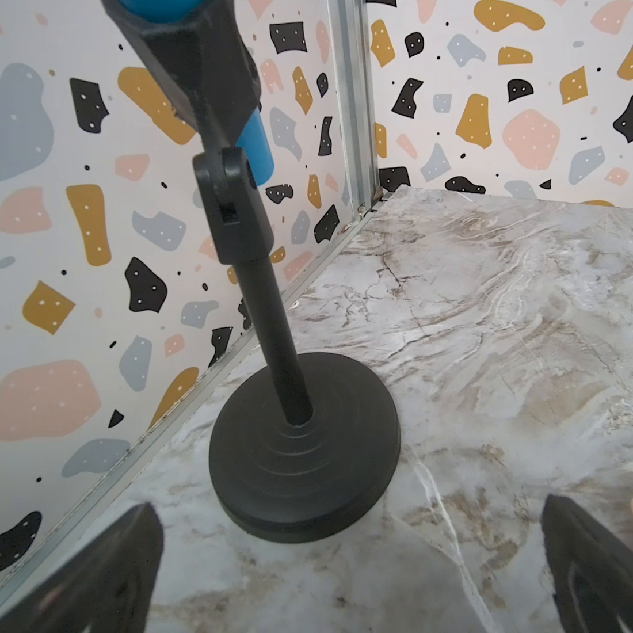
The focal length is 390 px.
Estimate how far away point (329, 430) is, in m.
0.220
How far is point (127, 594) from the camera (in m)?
0.078
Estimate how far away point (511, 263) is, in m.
0.348
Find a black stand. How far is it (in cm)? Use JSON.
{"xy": [307, 433], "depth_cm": 21.9}
